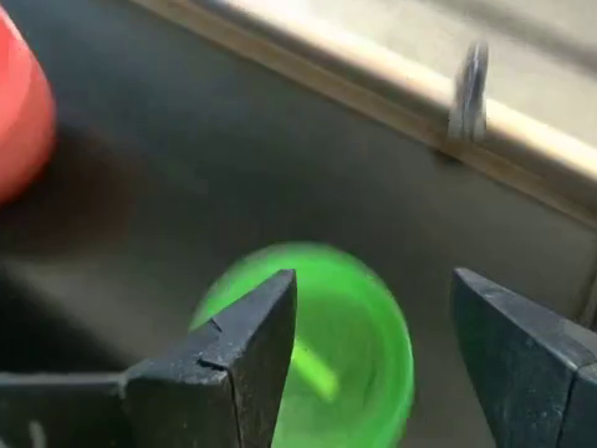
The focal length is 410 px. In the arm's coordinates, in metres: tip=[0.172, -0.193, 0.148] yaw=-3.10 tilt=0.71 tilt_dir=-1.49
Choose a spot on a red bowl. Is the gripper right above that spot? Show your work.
Red bowl: at (0, 93)
Where the gripper would land: (370, 336)
Offset right in the image ~ -0.218 m
Offset up in the image ~ 0.133 m
Image right, in the arm's axes = (cos(yaw), sin(yaw)) = (cos(-3.10), sin(-3.10)) = (-0.999, -0.042)
Image up, in the arm's axes = (-sin(yaw), cos(yaw)) = (0.042, -0.999)
Move = offset right * image right + offset up * image up = -0.218 * (-0.999, -0.042) + 0.133 * (0.042, -0.999) = (0.223, -0.124) m
Target = tip + move = (0.172, -0.193) + (0.223, -0.124) = (0.395, -0.317) m
Distance to move = sqrt(0.223**2 + (-0.124)**2) = 0.255 m
Lined up (within 0.02 m)? 0.255 >= 0.02, so no
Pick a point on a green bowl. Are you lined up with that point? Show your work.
Green bowl: at (348, 390)
Where the gripper would land: (370, 336)
Offset right in the image ~ -0.011 m
Offset up in the image ~ -0.028 m
Image right, in the arm's axes = (cos(yaw), sin(yaw)) = (cos(-3.10), sin(-3.10)) = (-0.999, -0.042)
Image up, in the arm's axes = (-sin(yaw), cos(yaw)) = (0.042, -0.999)
Move = offset right * image right + offset up * image up = -0.011 * (-0.999, -0.042) + (-0.028) * (0.042, -0.999) = (0.010, 0.028) m
Target = tip + move = (0.172, -0.193) + (0.010, 0.028) = (0.182, -0.165) m
Distance to move = sqrt(0.010**2 + 0.028**2) = 0.030 m
Lined up (within 0.02 m)? 0.030 >= 0.02, so no
